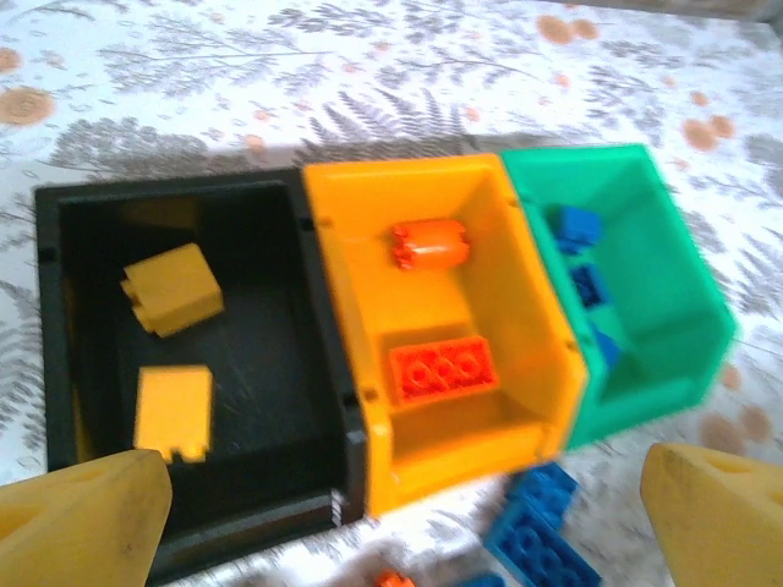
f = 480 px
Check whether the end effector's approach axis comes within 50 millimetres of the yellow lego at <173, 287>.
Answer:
No
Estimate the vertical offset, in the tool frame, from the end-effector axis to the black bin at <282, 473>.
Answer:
Down: 132 millimetres
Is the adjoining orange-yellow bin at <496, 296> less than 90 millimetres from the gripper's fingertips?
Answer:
No
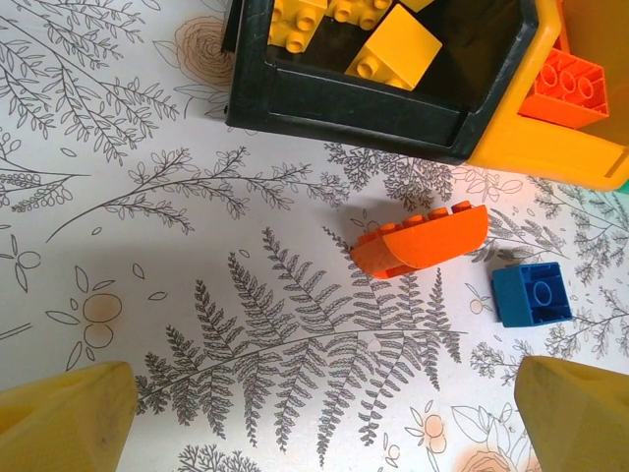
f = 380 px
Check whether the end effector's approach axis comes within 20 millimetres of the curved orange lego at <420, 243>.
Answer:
No
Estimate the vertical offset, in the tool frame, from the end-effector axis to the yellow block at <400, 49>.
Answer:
Up: 73 millimetres
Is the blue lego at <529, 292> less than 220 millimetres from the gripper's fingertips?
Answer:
Yes
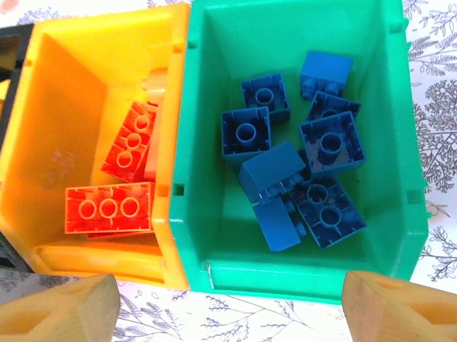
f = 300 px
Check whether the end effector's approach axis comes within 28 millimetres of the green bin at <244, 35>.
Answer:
No
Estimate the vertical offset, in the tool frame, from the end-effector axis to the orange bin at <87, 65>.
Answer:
Up: 47 millimetres
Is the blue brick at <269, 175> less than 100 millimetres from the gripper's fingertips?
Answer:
Yes
